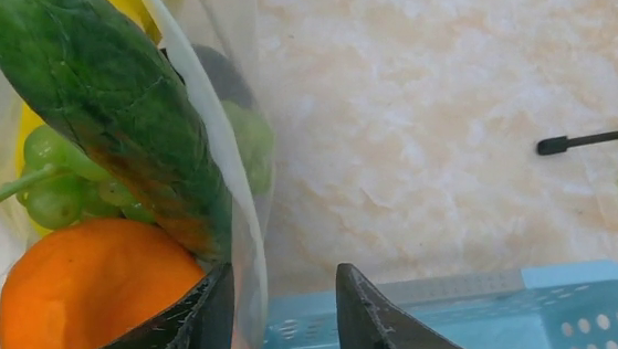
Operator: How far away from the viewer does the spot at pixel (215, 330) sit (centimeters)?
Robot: 10.8 centimeters
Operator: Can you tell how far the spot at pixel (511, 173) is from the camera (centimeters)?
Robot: 37.0 centimeters
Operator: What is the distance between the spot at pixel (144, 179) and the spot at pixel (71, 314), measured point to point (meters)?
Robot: 0.054 meters
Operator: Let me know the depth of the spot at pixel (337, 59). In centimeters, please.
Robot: 39.9 centimeters
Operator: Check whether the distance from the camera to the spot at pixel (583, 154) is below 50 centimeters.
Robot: Yes
